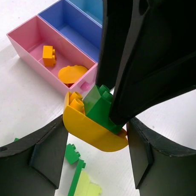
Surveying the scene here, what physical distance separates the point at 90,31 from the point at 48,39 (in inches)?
3.81

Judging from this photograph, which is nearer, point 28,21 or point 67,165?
point 67,165

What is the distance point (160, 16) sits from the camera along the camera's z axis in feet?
0.259

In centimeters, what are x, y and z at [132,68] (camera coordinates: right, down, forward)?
(2.0, -1.7, 9.7)

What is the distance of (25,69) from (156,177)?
14.51 inches

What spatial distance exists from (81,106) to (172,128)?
0.293m

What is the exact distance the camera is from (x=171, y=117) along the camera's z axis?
0.366 metres

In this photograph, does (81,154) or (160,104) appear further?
(160,104)

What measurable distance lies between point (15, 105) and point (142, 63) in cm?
31.3

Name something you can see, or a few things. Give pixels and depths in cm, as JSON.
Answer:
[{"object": "dark green brick", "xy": [101, 108], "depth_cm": 12.6}, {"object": "orange-yellow brick", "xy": [90, 133], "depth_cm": 13.3}, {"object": "table", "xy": [4, 93], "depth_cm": 34.6}, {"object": "small green brick", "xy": [72, 153], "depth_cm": 28.8}, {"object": "medium blue bin", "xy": [72, 27], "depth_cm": 41.6}, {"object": "orange brick", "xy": [49, 55], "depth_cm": 35.1}]

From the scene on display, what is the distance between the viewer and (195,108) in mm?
382

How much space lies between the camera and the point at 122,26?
13.3 centimetres

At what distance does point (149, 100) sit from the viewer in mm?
113

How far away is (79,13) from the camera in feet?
1.191

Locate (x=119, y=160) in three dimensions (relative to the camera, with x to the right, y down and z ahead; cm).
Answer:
(4.3, 12.1, 32.2)

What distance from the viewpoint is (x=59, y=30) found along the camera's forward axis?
0.416 meters

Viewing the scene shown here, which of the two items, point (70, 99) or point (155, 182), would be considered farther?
point (70, 99)

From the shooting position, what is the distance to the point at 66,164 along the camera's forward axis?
1.011 feet
